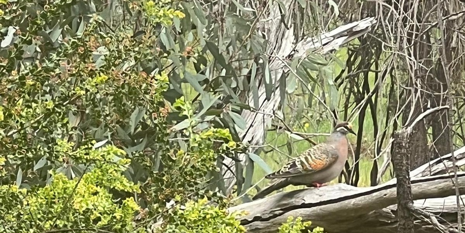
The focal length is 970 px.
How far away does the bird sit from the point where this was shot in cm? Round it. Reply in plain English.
From the viewpoint of this photo, the bird is 243 cm away.
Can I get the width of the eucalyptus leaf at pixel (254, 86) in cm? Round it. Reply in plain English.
To fit around the eucalyptus leaf at pixel (254, 86), the fingers should spread 2 cm.
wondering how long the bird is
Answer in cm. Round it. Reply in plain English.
Lengthwise, the bird comes in at around 31 cm.
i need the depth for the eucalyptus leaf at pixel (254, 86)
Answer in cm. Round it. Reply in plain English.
The eucalyptus leaf at pixel (254, 86) sits 250 cm from the camera.
